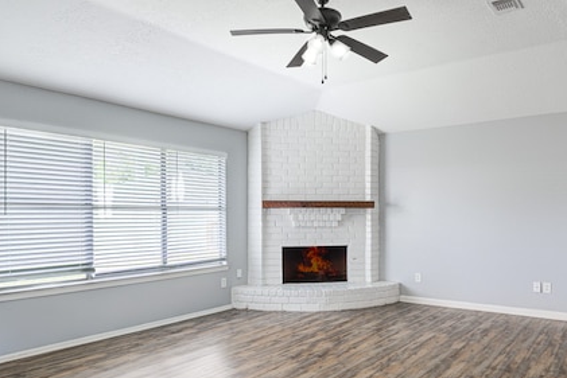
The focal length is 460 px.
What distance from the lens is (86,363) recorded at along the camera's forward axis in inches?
158

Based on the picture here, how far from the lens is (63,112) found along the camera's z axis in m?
4.58

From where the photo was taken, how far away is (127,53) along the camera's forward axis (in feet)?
13.4

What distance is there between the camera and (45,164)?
4423mm

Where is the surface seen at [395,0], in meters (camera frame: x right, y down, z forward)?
(0.81, -1.37, 3.26)

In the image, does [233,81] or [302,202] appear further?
[302,202]

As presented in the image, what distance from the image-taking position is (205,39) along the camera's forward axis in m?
4.05

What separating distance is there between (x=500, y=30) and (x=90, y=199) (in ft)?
13.6

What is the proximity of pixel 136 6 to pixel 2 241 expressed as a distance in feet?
7.69

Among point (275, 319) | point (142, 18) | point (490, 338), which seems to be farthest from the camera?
point (275, 319)

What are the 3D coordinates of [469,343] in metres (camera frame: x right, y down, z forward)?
(1.78, 1.48, 4.23)

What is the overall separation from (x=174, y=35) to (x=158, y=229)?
2359mm

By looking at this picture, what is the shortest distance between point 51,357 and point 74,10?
293cm

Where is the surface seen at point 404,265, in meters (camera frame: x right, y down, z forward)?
(1.71, 1.08, 6.29)

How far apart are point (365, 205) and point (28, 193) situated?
3.88 m

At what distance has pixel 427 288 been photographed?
20.0ft

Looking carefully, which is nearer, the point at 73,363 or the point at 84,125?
the point at 73,363

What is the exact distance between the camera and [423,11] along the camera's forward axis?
11.2 ft

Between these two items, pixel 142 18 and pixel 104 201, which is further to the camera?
pixel 104 201

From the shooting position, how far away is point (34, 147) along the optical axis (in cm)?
437

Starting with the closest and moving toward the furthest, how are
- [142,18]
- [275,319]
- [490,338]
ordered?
[142,18]
[490,338]
[275,319]

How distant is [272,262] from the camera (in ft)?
20.6

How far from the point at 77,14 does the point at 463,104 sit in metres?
4.11
